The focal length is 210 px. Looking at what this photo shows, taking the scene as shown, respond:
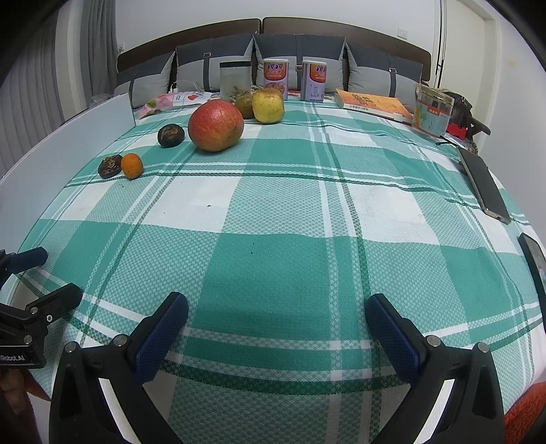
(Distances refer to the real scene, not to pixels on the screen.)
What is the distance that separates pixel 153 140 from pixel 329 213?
32.4cm

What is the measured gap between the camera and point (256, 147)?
0.248 metres

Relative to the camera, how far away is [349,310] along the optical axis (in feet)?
0.349

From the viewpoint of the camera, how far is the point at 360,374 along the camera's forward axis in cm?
8.1

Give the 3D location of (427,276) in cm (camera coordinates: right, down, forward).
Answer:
(10.9, 3.0, 12.0)

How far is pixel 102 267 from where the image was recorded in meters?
0.119

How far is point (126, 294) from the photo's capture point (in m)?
0.107

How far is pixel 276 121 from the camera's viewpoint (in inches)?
12.39

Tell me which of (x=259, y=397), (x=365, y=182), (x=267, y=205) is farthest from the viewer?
(x=365, y=182)

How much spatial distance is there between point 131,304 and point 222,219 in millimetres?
91

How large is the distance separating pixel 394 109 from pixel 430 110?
0.144 m

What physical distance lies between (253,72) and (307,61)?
92.9cm

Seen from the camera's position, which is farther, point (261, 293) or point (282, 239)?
point (282, 239)

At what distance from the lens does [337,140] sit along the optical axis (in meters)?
0.272

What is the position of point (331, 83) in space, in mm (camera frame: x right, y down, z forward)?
(348, -953, 1042)

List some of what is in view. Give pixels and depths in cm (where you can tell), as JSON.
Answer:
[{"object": "green-and-white checked cloth", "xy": [273, 212], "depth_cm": 16.2}, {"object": "large red apple", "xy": [215, 125], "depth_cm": 20.3}, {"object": "clear jar", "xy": [235, 80]}, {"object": "small printed box", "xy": [431, 111], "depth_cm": 30.5}, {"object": "dark phone", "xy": [484, 184]}, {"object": "yellow apple", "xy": [268, 105], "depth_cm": 28.2}]

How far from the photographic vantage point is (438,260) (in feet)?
0.421

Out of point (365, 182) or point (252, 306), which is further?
point (365, 182)
